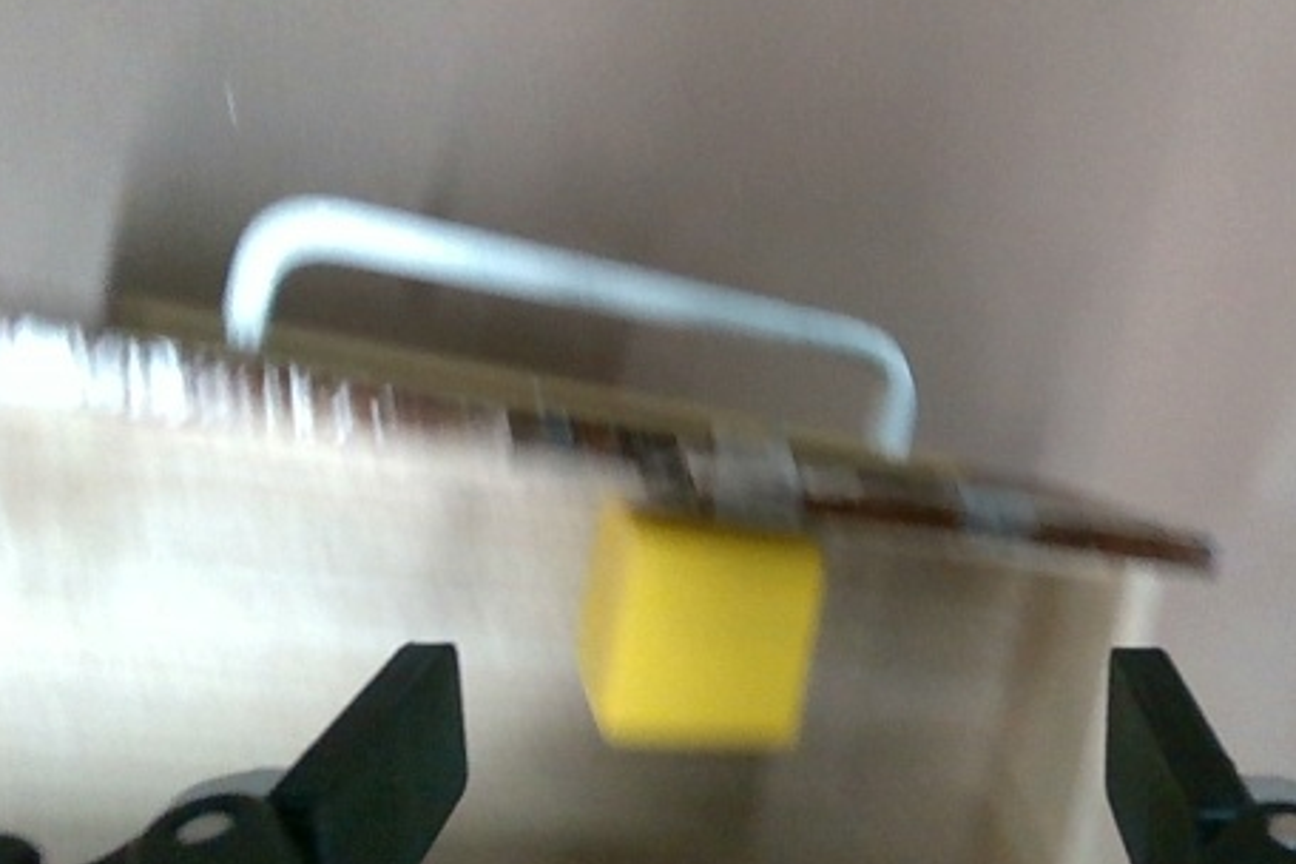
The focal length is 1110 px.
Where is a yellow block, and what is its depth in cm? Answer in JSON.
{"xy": [709, 621], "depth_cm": 27.2}
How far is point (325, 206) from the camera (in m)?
0.379
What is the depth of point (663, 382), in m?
0.425
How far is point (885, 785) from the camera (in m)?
0.363
